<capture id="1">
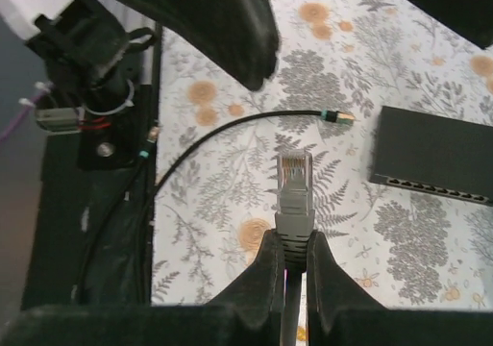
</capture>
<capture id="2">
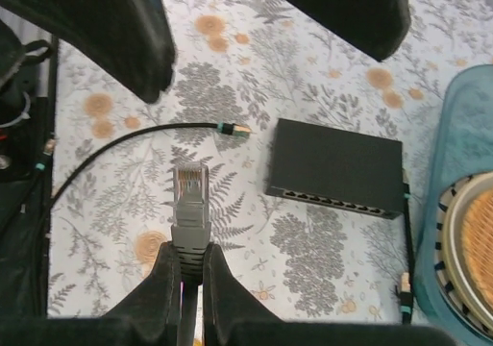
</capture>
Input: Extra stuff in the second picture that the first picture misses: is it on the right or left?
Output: right
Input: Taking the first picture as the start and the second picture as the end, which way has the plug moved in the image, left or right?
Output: left
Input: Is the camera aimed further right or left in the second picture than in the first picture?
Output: right
